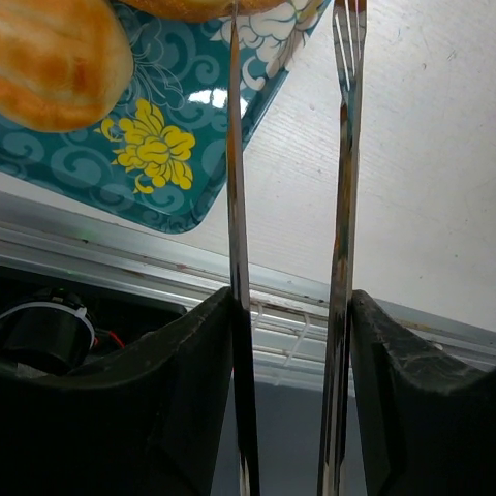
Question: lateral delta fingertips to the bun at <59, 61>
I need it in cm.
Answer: 11.2 to the left

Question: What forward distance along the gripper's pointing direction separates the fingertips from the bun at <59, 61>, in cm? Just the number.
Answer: 10.6

